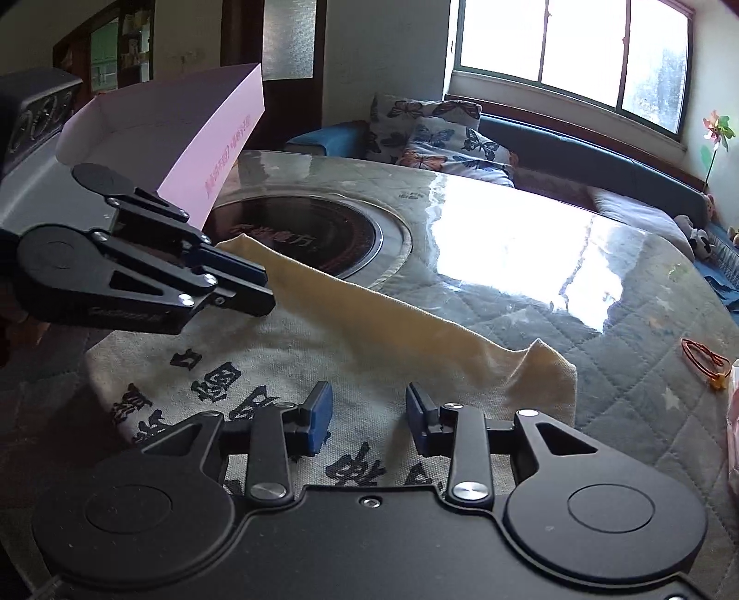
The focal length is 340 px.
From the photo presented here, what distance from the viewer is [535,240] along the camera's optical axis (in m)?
0.369

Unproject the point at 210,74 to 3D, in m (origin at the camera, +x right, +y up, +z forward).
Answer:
(-0.247, 0.361, 0.406)

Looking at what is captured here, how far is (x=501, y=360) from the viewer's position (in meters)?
0.177

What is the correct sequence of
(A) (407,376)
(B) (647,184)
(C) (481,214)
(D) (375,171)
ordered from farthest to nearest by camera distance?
1. (B) (647,184)
2. (D) (375,171)
3. (C) (481,214)
4. (A) (407,376)

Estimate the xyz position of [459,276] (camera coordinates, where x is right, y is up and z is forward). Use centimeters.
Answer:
(7.7, 2.5, 28.9)

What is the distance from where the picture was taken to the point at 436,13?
4.955 feet

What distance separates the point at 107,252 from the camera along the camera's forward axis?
4.83 inches

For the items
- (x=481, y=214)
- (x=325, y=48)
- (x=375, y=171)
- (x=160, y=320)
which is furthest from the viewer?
(x=325, y=48)

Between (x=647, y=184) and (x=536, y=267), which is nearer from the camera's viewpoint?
(x=536, y=267)

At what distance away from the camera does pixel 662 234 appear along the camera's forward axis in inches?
48.00

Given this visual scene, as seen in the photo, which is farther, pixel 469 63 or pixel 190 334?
pixel 469 63

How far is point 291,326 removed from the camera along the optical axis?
0.656 ft

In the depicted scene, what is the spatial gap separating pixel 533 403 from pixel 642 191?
224.8 centimetres

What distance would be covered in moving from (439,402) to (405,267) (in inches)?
6.13

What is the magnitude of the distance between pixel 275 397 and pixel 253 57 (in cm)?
299.1

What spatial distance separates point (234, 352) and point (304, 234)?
0.188 metres

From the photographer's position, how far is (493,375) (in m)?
0.172

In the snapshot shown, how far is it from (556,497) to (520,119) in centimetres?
248.6

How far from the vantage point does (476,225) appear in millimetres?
387

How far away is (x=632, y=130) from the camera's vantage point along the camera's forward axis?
1.862 m

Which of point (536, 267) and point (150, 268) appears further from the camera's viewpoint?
point (536, 267)

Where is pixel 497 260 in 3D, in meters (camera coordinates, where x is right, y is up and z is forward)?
(0.125, 0.044, 0.319)

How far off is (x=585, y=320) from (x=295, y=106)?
2544mm
